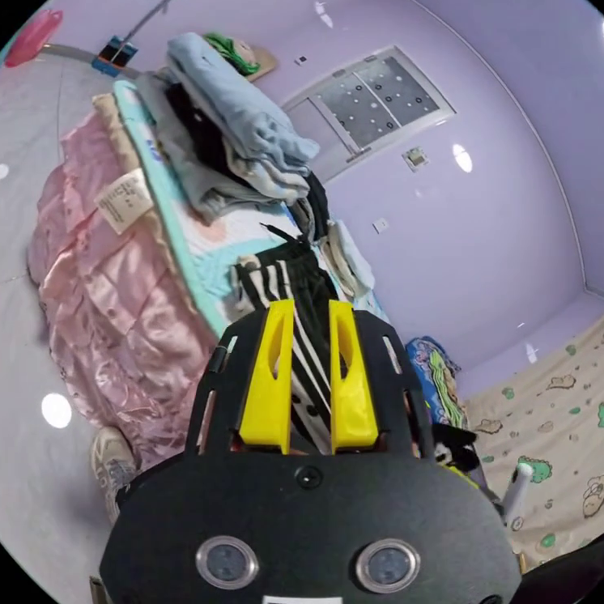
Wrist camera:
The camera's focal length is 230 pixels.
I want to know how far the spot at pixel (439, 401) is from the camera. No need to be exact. 178 cm
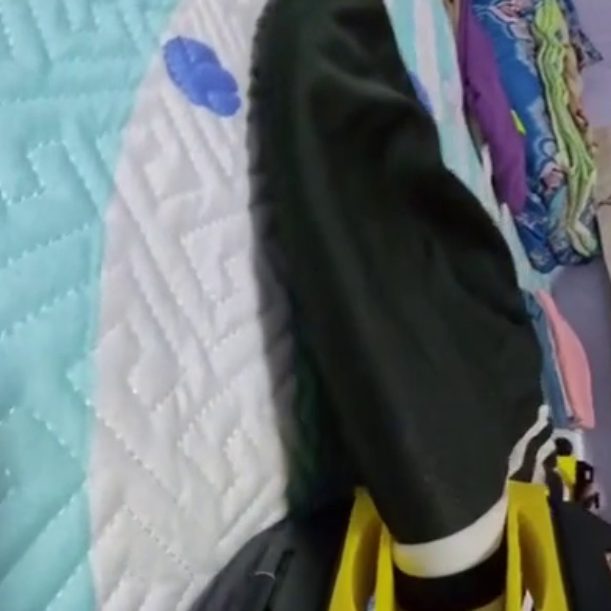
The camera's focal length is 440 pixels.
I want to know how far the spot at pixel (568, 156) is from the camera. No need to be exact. 145 cm
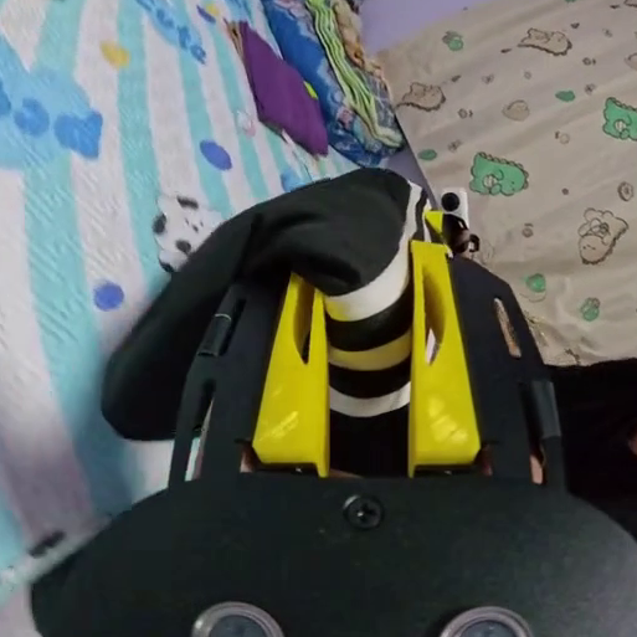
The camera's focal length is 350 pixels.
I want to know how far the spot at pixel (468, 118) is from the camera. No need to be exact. 182 cm
